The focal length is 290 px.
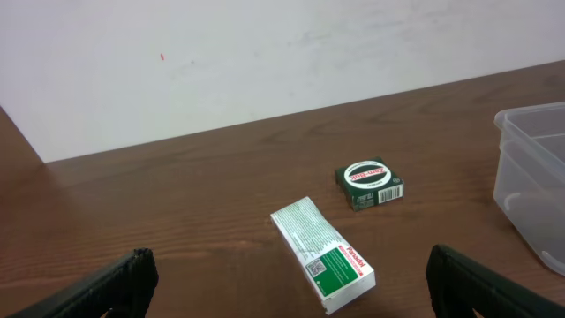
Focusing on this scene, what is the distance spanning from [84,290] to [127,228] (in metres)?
0.378

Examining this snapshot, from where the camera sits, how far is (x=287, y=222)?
0.305m

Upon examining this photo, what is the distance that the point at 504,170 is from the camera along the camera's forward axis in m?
0.270

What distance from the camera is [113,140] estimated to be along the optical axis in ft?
2.068

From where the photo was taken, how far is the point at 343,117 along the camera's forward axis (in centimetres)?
55.0

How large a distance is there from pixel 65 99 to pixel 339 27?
0.562m

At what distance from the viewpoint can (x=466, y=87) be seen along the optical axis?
55.7 centimetres

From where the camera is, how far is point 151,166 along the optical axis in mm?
539

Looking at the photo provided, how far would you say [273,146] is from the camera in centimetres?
51.4

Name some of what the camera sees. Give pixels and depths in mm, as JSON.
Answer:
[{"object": "small dark green box", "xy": [369, 184], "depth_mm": 336}]

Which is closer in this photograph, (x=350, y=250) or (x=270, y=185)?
(x=350, y=250)

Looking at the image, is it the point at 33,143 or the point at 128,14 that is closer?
the point at 128,14

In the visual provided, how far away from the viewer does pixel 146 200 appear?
444 millimetres

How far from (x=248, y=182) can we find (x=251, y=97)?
0.228 m

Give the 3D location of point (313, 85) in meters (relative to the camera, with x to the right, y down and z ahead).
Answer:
(0.059, -0.151, 0.583)

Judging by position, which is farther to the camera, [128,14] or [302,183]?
[128,14]

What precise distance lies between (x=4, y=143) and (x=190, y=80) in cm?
39.6

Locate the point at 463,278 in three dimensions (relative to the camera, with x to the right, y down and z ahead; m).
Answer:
(0.047, 0.031, 0.075)
